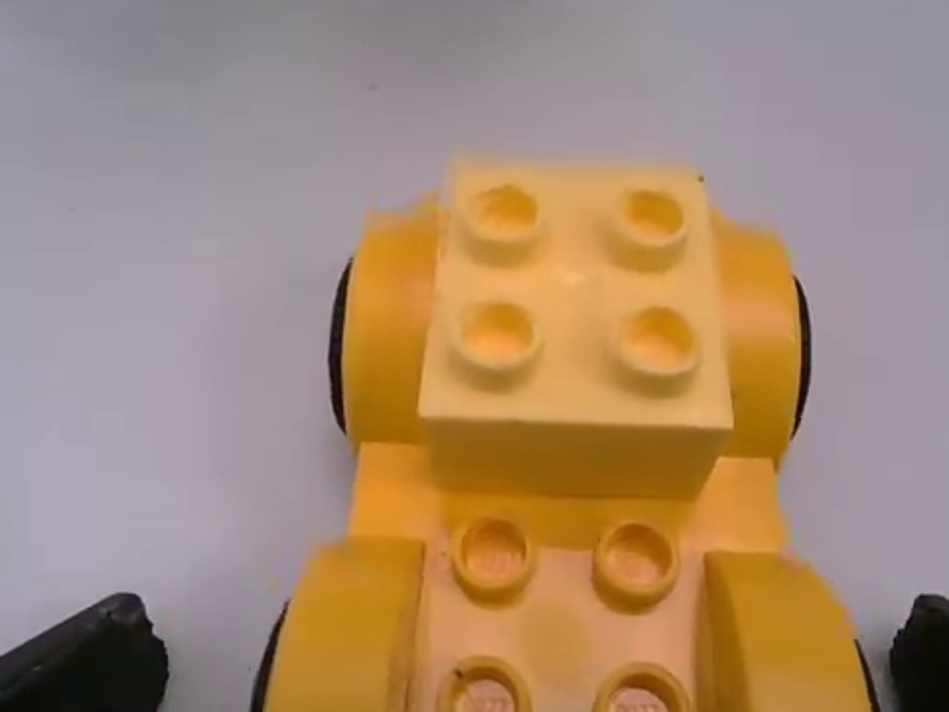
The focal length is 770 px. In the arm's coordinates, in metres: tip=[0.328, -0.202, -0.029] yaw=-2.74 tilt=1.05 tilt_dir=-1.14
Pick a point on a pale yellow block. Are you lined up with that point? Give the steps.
Pale yellow block: at (575, 334)
Spot straight below the gripper: (524, 641)
Gap right in the picture ≈ 0.008 m
Gap up in the picture ≈ 0.025 m
Picture right, in the arm's axes = (cos(yaw), sin(yaw)) = (cos(-2.74), sin(-2.74)) = (-0.920, -0.391)
Picture up, in the arm's axes = (-sin(yaw), cos(yaw)) = (0.391, -0.920)
Move = gap right * picture right + gap up * picture up = 0.008 * (-0.920, -0.391) + 0.025 * (0.391, -0.920) = (0.002, -0.026) m
New position = tip + move = (0.328, -0.202) + (0.002, -0.026) = (0.330, -0.228) m
Length of the move = sqrt(0.002^2 + (-0.026)^2) = 0.026 m
Lined up (within 0.02 m)? 0.026 >= 0.02, so no
